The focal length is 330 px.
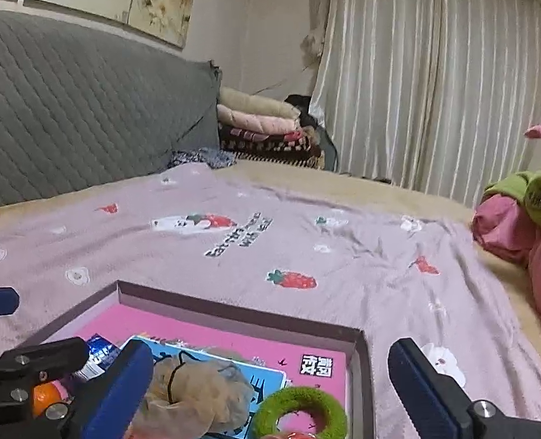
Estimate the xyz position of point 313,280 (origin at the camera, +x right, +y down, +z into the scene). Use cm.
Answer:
(6.7, 9.4, 49.0)

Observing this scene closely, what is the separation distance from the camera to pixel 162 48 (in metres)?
1.58

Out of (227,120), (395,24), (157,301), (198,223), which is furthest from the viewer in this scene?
(395,24)

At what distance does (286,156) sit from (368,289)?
156.7 cm

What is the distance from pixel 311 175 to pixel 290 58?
1.66 m

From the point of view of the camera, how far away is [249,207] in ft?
2.66

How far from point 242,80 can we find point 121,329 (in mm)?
2780

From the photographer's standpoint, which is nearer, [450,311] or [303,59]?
[450,311]

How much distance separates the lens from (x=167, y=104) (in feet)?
4.49

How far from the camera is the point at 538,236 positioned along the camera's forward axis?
63.3cm

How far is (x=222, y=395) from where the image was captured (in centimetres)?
19.6

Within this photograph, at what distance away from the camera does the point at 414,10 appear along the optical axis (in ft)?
7.14

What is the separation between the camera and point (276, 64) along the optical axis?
104.62 inches

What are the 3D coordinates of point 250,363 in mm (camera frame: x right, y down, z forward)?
(-20, 139, 291)

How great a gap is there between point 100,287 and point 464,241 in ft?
2.67

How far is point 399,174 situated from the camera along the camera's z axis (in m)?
2.59

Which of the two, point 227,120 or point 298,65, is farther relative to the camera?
point 298,65

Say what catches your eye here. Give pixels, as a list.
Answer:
- green fuzzy ring (300, 414)
- black string (169, 383)
